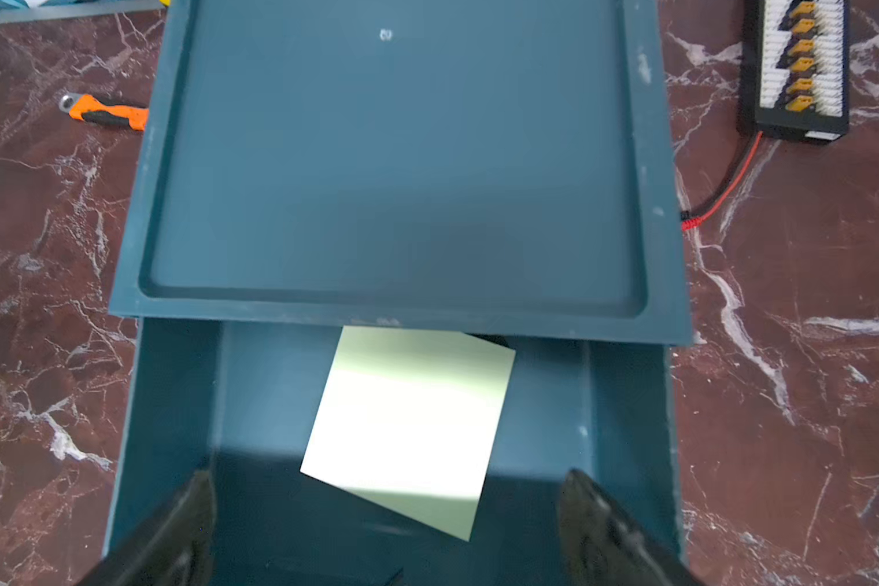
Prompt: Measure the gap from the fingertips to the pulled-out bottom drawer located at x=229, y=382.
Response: ~12.8 cm.

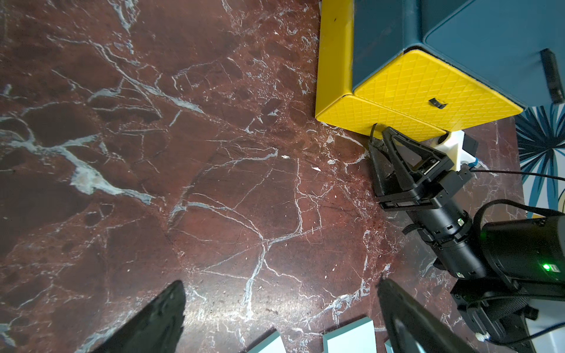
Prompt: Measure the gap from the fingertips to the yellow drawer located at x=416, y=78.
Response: ~20.3 cm.

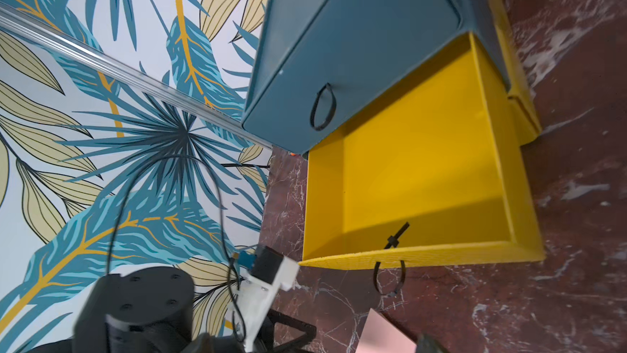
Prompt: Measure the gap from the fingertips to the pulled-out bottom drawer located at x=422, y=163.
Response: ~21.6 cm.

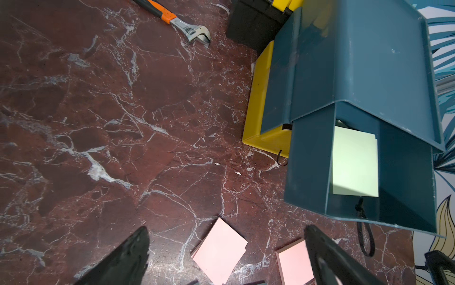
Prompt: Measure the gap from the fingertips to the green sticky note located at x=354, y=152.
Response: ~19.7 cm.

